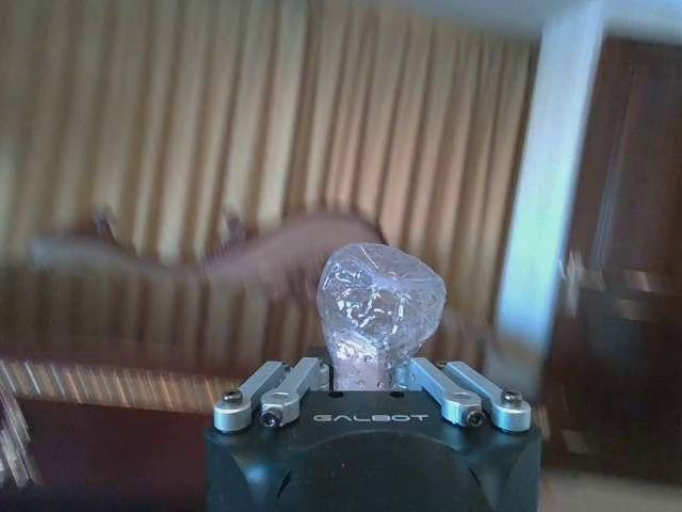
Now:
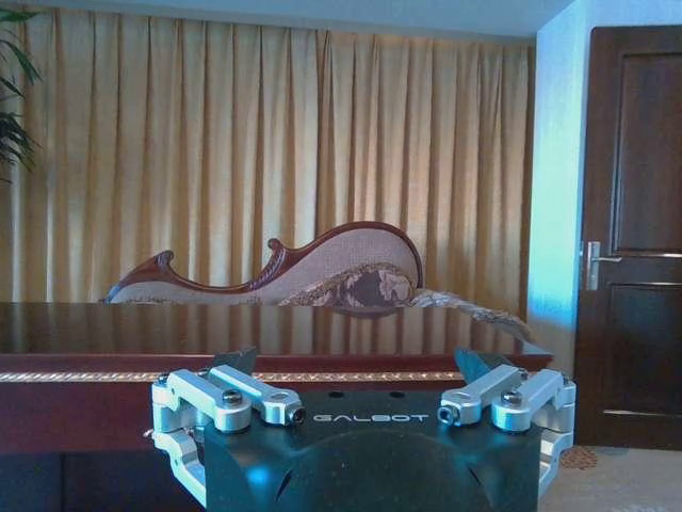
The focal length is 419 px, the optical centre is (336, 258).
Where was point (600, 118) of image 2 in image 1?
[601, 128]
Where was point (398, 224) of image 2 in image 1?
[371, 216]
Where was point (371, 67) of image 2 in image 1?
[364, 43]
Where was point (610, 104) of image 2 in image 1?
[613, 113]
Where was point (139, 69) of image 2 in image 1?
[101, 2]
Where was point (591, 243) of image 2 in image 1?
[575, 260]
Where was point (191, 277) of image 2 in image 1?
[136, 249]
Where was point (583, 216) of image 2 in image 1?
[569, 230]
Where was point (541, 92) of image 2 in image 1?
[540, 94]
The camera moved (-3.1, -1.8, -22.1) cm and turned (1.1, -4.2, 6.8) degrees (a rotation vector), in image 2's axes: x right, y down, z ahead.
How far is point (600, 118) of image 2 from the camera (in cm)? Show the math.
In image 1: (601, 128)
Lens distortion: small
With the camera's turn undone = (601, 128) rotated by (-1.1, 4.2, -6.8) degrees = (626, 97)
Parallax in x = 626 - 600 = 26 px
Pixels from centre = 626 - 336 = 290 px
Depth = (focal length * move right - pixels from centre * move ahead) / parallax = (419 * (-3.1) - 290 * (-22.1)) / 26 = (-1298.9 - (-6409)) / 26 = 5110.1 / 26 = 196.5 cm
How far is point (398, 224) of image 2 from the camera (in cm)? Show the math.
In image 1: (371, 216)
Lens distortion: small
With the camera's turn undone = (371, 216) rotated by (-1.1, 4.2, -6.8) degrees = (397, 218)
Parallax in y = 218 - 224 = -6 px, too small to triangulate
Depth by eye ~ 287.3 cm
